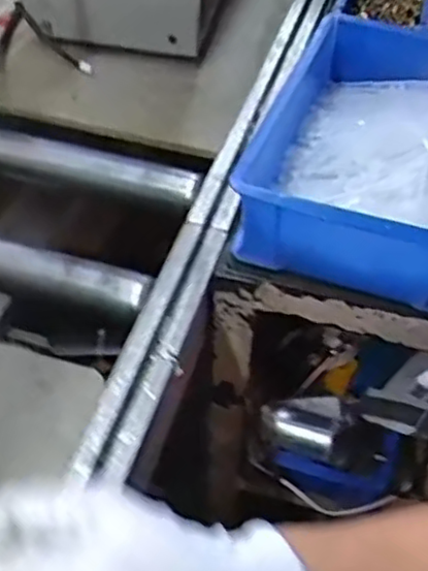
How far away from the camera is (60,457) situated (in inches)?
19.11

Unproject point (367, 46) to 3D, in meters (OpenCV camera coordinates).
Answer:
(0.152, -0.235, 0.696)

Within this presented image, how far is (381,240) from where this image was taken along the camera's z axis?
0.511 metres

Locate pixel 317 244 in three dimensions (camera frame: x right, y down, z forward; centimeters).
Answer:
(8.0, -3.1, 53.9)

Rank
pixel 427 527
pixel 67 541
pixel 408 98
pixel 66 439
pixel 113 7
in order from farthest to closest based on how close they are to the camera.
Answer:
pixel 113 7, pixel 408 98, pixel 66 439, pixel 427 527, pixel 67 541

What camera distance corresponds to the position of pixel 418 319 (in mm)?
564

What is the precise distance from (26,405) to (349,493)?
0.466 metres

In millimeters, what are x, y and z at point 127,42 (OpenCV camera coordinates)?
(-99, -278, 813)

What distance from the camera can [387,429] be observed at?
0.856m

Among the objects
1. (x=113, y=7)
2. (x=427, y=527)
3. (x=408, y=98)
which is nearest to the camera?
(x=427, y=527)

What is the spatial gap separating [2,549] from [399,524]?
0.682 feet

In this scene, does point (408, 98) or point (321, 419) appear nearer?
point (408, 98)

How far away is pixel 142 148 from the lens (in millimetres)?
720

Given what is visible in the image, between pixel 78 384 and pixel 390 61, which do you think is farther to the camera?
pixel 390 61

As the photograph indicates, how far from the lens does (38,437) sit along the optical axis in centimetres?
49.4

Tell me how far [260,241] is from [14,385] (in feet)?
0.723

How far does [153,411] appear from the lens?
513 mm

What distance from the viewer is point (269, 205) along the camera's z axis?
0.527 m

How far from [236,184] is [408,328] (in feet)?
0.609

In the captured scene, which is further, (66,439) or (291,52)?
(291,52)

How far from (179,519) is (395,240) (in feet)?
0.846

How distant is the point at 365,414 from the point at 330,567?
1.794ft

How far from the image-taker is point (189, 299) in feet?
1.921
